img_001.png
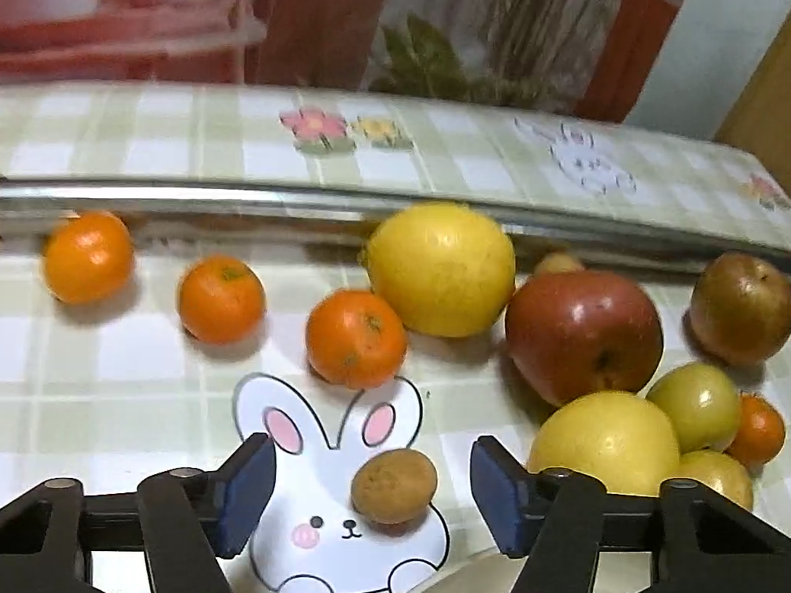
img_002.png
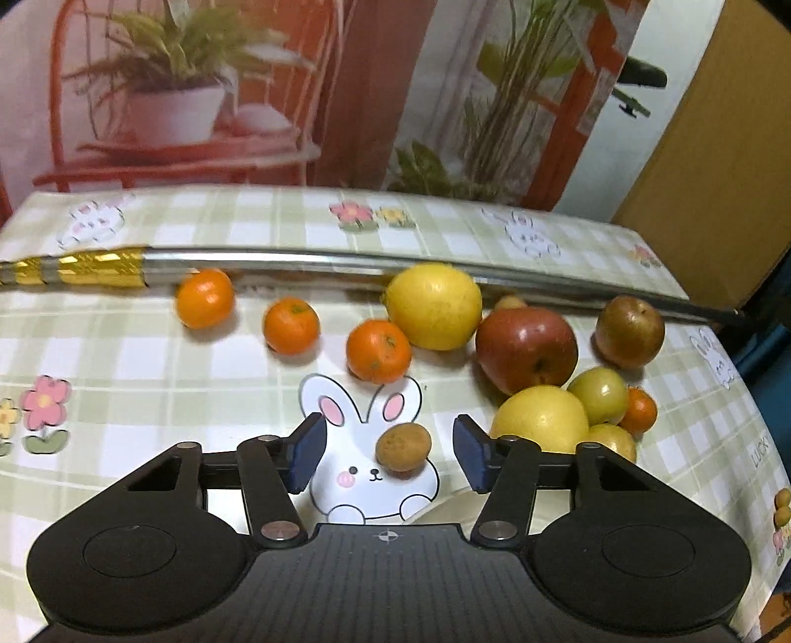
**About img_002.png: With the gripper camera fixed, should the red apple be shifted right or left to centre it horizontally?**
left

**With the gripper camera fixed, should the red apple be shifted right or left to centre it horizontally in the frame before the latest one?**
left

